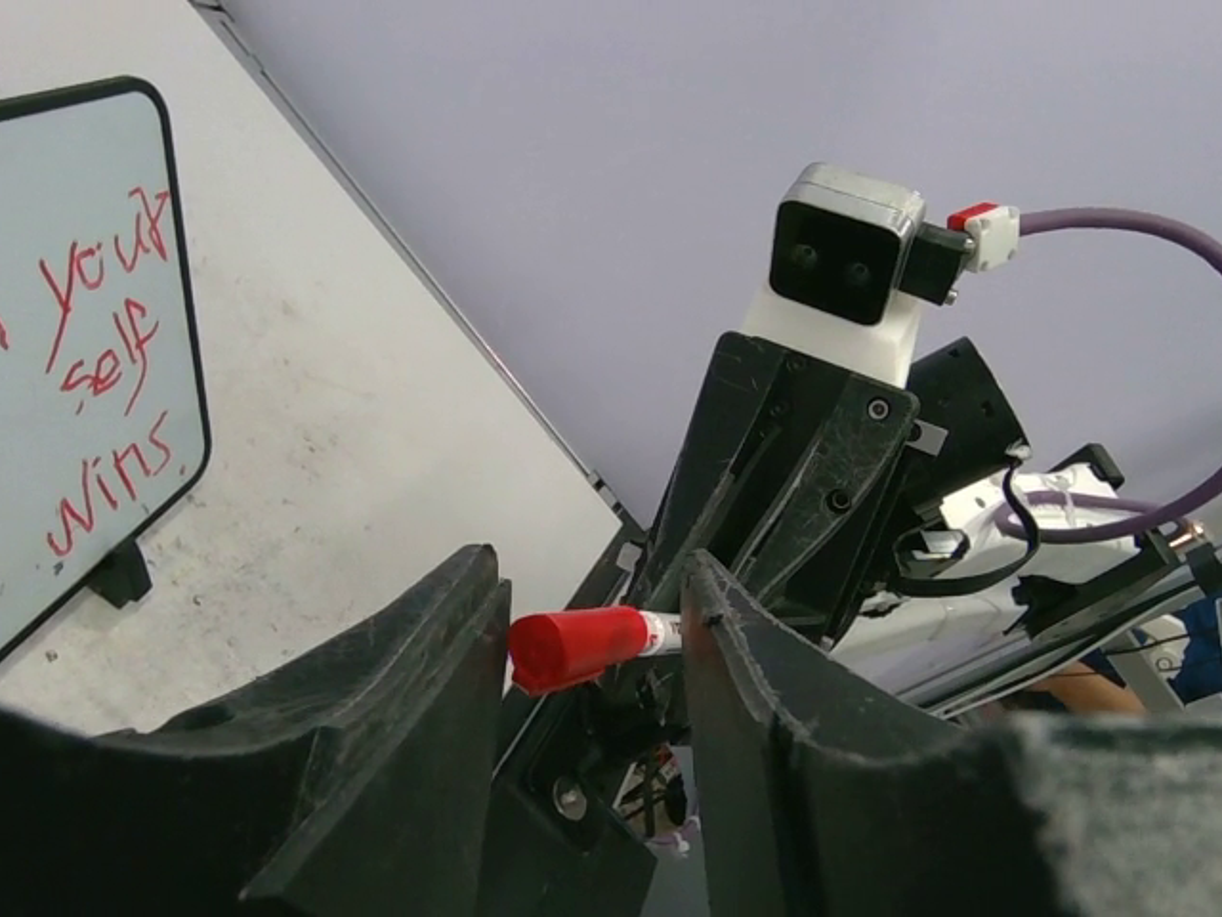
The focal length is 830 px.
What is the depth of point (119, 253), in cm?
35.9
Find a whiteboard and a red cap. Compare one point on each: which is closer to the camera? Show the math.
Whiteboard: pixel (10, 428), depth ~ 32.3 cm
Red cap: pixel (568, 644), depth ~ 13.3 cm
Compare the depths: 13.3 < 32.3
Closer to the camera: red cap
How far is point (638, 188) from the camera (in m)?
0.777
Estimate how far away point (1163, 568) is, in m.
0.496
